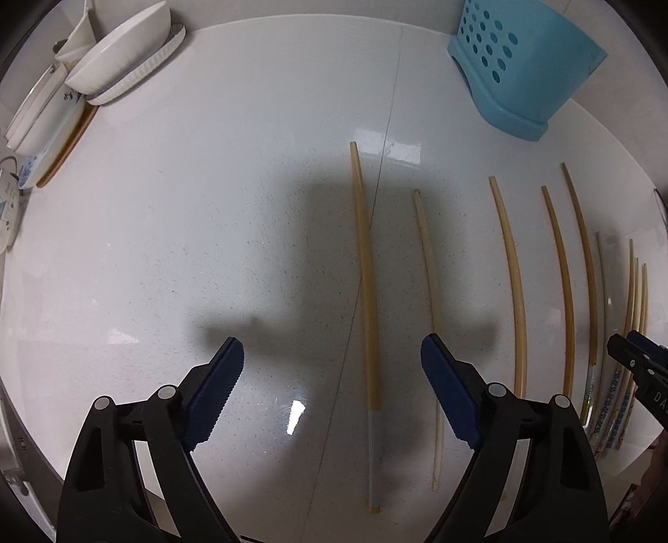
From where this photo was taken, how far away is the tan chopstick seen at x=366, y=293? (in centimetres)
Roughly 11.8 cm.
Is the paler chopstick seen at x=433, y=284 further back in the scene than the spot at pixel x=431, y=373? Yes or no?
Yes.
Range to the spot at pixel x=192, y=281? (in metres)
Roughly 0.119 m.
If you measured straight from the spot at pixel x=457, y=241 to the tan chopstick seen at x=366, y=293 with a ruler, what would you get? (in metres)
Roughly 0.056 m.
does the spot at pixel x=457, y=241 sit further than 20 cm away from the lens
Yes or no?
No.
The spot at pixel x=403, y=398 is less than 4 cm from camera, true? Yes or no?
No.
